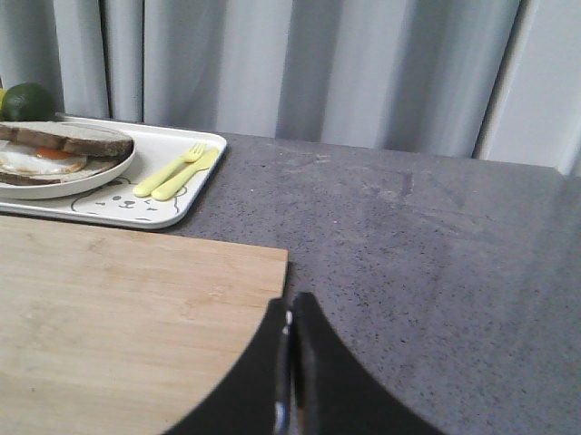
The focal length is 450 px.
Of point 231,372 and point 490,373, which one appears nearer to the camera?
point 231,372

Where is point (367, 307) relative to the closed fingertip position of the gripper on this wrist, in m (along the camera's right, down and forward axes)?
(0.066, 0.055, 0.272)

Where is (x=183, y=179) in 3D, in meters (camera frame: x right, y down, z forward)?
(-0.129, -0.034, 0.556)

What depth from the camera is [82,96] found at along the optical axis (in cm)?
73.6

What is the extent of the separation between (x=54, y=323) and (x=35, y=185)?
22.2cm

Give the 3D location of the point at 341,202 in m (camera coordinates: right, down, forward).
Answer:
(0.068, -0.006, 0.558)

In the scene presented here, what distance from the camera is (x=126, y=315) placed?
33.3cm

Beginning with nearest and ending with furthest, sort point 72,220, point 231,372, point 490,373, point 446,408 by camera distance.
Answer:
1. point 231,372
2. point 446,408
3. point 490,373
4. point 72,220

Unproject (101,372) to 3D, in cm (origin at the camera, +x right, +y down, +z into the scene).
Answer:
(-11.9, 10.6, 28.9)

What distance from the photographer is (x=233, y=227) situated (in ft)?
1.591

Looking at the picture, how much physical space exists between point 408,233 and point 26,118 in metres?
0.534

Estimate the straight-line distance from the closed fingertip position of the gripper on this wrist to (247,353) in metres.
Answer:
0.034

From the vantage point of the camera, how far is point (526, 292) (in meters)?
0.427

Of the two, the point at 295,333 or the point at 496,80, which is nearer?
the point at 295,333

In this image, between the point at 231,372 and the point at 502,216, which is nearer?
the point at 231,372

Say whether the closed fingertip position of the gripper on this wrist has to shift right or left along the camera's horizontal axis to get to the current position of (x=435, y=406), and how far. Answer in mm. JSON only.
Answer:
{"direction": "right", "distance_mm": 97}

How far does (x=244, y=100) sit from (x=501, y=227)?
443 mm

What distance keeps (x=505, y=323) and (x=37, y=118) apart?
0.634 metres

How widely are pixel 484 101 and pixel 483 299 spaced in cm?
39.7

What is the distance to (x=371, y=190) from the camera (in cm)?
59.3

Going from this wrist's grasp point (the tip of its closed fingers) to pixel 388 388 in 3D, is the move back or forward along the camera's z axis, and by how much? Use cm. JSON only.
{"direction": "forward", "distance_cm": 19.9}

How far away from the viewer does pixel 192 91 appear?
2.495 feet

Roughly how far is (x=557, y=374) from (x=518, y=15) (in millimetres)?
515

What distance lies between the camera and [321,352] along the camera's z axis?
8.4 cm

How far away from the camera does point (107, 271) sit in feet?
1.235

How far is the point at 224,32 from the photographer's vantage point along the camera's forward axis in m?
0.715

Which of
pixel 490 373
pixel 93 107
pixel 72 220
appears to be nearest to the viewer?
pixel 490 373
